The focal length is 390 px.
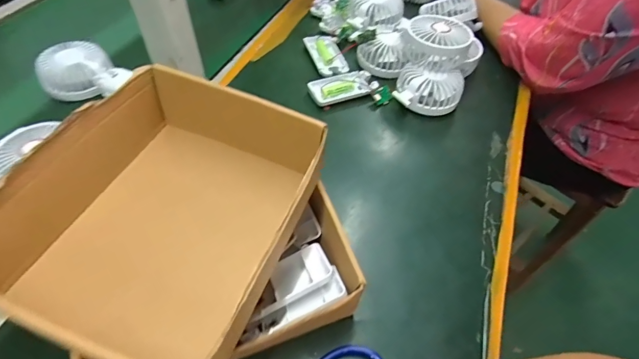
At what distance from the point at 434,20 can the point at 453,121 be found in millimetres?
143

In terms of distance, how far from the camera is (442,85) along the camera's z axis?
19.85 inches

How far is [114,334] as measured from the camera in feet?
0.87

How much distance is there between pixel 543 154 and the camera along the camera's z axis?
0.69 m

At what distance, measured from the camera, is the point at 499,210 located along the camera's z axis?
0.44 m

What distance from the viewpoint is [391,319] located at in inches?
14.14

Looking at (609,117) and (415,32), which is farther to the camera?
(609,117)

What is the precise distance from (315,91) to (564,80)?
341 mm

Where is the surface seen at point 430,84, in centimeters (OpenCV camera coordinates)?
(14.7, -12.6, 50.5)

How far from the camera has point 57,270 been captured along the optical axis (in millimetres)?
285

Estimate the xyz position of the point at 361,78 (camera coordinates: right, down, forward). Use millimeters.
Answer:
(60, -144, 543)

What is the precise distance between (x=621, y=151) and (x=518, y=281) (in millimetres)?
613

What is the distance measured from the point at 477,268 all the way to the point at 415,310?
8.8 cm

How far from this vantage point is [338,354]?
339 millimetres

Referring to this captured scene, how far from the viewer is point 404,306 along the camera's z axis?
0.36 metres

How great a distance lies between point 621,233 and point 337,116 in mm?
1273

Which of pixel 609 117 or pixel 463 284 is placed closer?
pixel 463 284

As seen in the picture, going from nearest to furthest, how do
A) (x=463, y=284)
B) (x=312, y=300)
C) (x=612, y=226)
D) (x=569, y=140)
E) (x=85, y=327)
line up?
(x=85, y=327) → (x=312, y=300) → (x=463, y=284) → (x=569, y=140) → (x=612, y=226)

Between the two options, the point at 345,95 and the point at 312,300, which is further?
the point at 345,95

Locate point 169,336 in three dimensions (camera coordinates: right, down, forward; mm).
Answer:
(-105, 109, 275)

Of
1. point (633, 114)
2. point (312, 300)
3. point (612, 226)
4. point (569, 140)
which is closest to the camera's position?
point (312, 300)

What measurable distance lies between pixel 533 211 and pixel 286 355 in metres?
1.11

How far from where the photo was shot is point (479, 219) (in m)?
0.43
